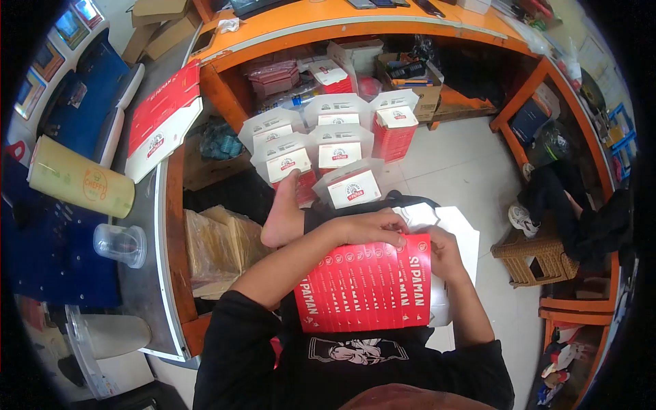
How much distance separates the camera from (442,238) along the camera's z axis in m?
0.345

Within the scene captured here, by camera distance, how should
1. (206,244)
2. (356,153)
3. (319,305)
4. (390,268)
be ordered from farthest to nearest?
(356,153) → (206,244) → (319,305) → (390,268)

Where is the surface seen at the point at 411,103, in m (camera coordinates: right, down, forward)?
(0.411, -0.469, 0.849)

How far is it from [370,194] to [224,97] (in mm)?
635

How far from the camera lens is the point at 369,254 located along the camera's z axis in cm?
36.6

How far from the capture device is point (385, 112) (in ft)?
2.793

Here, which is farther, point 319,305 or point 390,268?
point 319,305

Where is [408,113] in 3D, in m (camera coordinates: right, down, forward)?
(0.386, -0.412, 0.844)

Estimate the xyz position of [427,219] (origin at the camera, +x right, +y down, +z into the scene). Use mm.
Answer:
(237, 37, 437)

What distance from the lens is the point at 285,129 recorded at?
856 millimetres

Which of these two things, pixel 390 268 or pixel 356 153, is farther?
pixel 356 153

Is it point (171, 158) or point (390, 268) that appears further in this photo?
point (171, 158)

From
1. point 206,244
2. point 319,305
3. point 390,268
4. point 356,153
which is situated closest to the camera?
point 390,268

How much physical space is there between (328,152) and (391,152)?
367mm

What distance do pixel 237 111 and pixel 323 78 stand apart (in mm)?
364

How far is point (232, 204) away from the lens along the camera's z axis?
1134mm

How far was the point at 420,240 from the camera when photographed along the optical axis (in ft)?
1.084

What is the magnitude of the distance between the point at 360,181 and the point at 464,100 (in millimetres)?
1026

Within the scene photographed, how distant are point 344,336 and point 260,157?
0.718 metres

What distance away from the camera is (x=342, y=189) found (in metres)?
0.775

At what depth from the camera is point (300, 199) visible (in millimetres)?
1119

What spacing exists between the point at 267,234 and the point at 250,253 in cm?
16.1

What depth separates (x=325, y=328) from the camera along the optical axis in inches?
14.84
